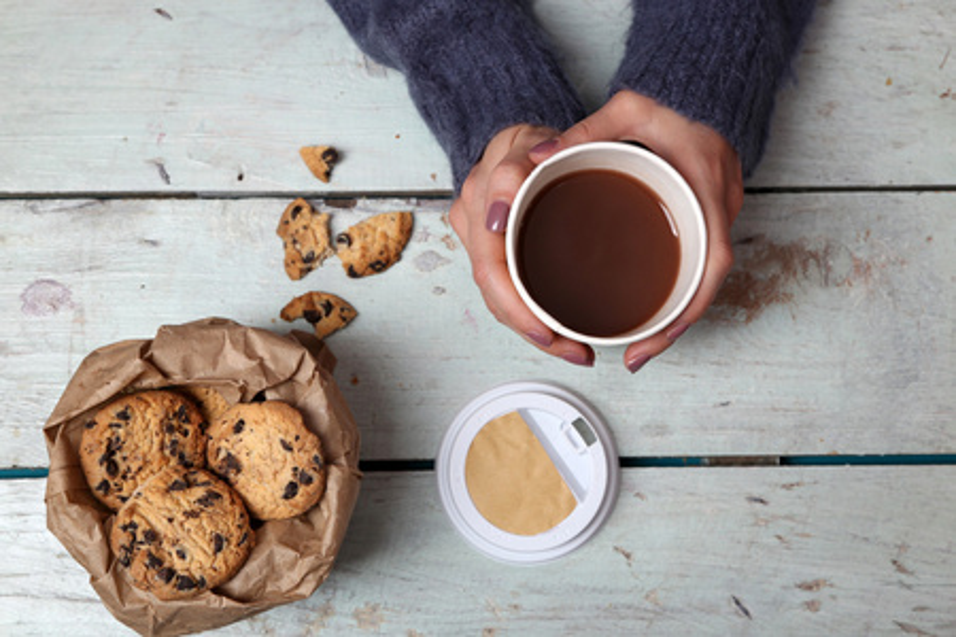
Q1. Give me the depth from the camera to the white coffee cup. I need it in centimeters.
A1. 46.8 cm.

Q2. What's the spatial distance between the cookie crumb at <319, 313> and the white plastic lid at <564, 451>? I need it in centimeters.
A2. 15.0 cm.

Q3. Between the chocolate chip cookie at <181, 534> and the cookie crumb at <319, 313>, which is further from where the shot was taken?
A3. The cookie crumb.

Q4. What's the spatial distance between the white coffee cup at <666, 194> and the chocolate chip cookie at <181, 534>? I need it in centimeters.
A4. 26.2 cm.

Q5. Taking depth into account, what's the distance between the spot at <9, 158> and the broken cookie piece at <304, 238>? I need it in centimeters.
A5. 17.4 cm.

